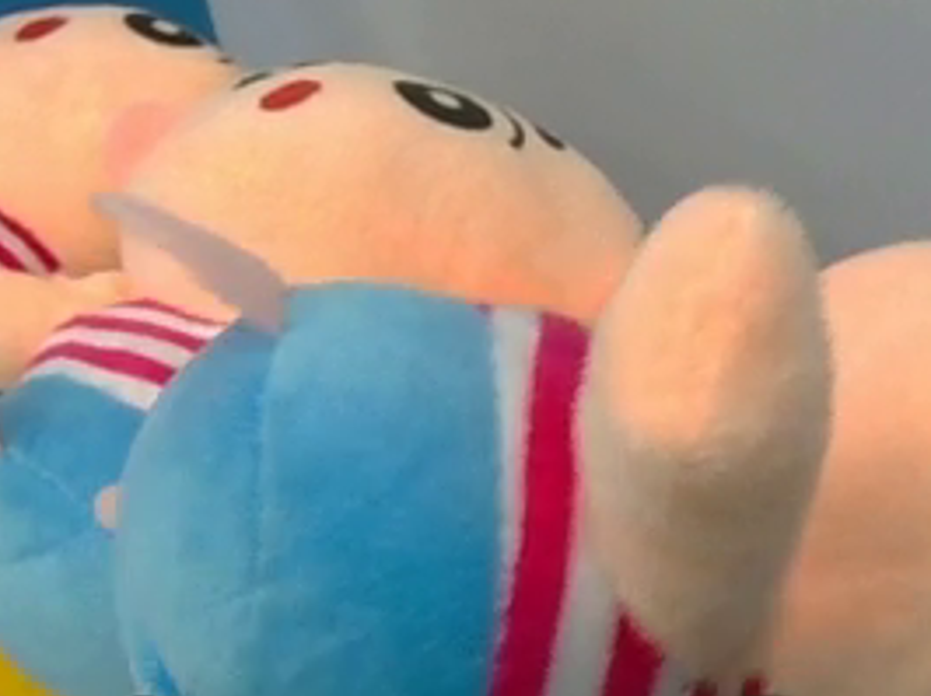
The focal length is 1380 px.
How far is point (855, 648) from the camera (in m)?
0.153
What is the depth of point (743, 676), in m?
0.142
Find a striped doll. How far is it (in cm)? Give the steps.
Position in the image: (460, 547)
Edges: (120, 572), (785, 566)
Span in pixels = sqrt((785 - 120)^2 + (572 - 566)^2) = 665 px
Actual span: about 6.8 cm
Depth = focal length * actual span / span in pixels = 1380 * 6.8 / 665 = 14.1 cm
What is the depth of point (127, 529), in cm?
14.5
